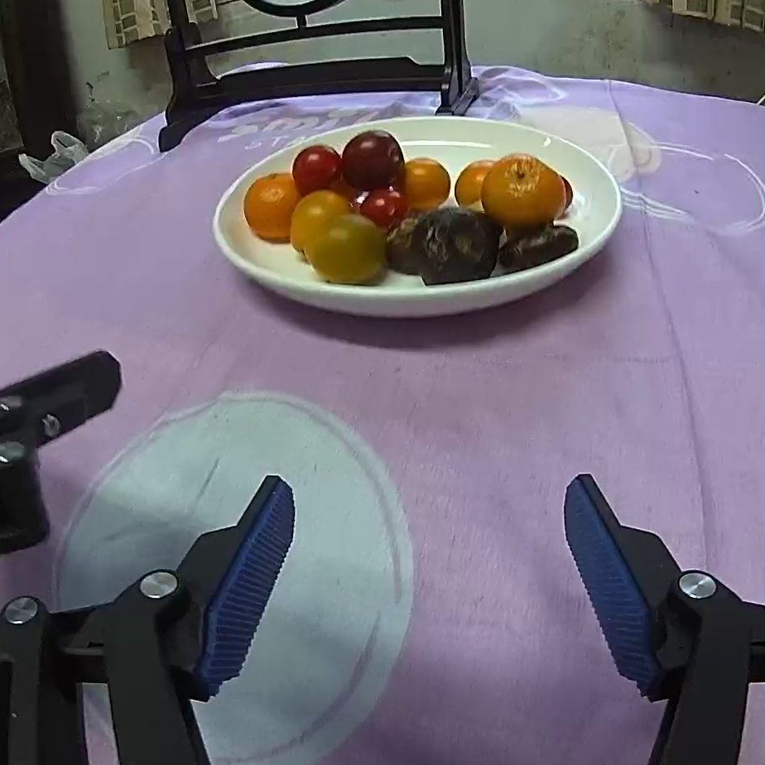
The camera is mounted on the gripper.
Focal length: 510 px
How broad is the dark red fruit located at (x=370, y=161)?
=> 1.5 in
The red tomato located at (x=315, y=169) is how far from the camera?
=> 11.4 in
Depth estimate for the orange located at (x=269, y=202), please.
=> 11.4 in
